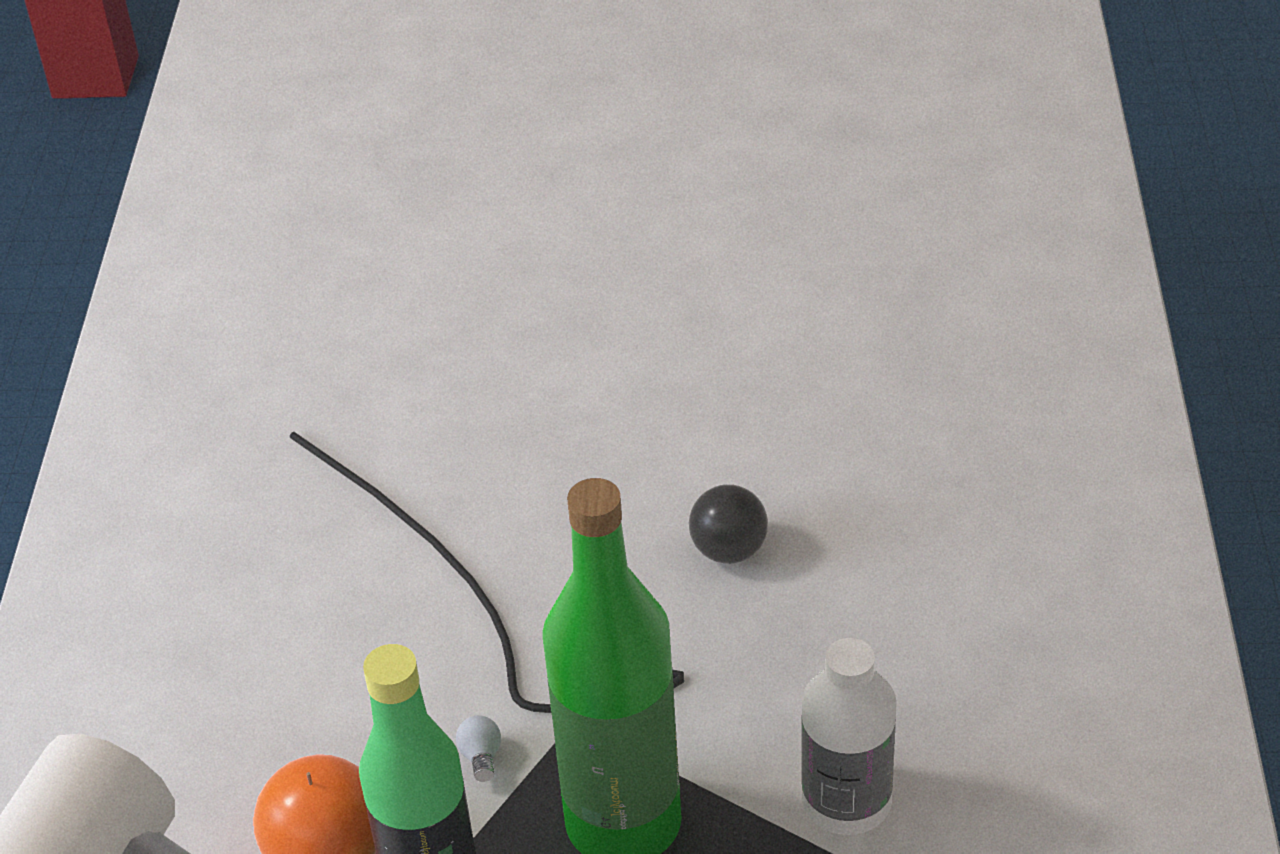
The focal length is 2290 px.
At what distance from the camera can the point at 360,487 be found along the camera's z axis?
5.641 ft

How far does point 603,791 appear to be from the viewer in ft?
4.621

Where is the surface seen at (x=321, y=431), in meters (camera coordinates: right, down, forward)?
(-0.246, 0.003, 1.765)

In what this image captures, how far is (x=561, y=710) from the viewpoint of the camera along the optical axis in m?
1.374

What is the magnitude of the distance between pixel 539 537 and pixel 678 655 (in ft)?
0.505

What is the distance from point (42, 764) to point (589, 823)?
24.34 inches

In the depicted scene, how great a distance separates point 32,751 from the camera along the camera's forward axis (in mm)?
1554

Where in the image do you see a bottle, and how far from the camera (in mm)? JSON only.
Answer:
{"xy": [410, 765], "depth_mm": 1323}

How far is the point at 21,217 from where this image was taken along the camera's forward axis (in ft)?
10.360

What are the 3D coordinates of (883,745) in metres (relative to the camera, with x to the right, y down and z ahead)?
(0.151, 0.198, 1.420)

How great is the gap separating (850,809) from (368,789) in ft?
1.033

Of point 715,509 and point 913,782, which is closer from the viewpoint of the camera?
point 913,782

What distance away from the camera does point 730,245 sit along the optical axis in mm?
1901

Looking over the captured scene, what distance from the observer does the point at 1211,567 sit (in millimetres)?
1620

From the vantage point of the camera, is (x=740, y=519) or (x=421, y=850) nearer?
(x=421, y=850)

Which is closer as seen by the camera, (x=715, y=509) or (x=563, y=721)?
(x=563, y=721)

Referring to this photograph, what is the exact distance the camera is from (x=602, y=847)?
145.2 cm

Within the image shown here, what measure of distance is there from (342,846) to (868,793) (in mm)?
331
